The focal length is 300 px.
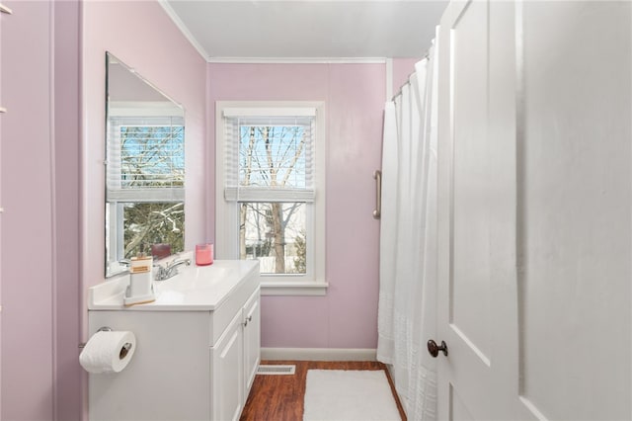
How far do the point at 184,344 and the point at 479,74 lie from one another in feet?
4.46

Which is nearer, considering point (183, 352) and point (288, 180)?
point (183, 352)

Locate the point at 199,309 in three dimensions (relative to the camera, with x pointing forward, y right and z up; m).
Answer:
(1.18, -0.46, -0.40)

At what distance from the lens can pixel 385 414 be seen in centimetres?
177

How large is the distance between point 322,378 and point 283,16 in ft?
7.95

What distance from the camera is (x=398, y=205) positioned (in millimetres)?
1969

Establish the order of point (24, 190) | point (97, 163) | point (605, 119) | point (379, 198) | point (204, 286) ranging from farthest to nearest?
point (379, 198), point (204, 286), point (97, 163), point (24, 190), point (605, 119)

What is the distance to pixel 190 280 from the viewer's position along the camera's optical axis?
172 centimetres

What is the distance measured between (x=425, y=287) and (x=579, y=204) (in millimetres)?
909

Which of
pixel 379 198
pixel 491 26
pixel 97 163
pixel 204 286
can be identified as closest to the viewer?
pixel 491 26

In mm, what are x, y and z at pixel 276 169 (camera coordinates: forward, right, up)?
(2367, -321, 329)

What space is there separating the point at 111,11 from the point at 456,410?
201 cm

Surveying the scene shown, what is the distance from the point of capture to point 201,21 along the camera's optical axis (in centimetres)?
189

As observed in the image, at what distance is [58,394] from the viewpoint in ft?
3.75

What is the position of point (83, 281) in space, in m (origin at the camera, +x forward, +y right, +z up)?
(1.15, -0.91, -0.28)

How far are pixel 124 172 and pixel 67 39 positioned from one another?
0.55m

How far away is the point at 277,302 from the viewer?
2.38 meters

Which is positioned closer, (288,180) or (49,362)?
(49,362)

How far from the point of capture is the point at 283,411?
1786mm

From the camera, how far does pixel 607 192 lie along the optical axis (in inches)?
15.9

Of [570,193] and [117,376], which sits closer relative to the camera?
[570,193]

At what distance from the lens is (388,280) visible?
6.90 feet

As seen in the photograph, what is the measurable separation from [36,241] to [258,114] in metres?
1.64
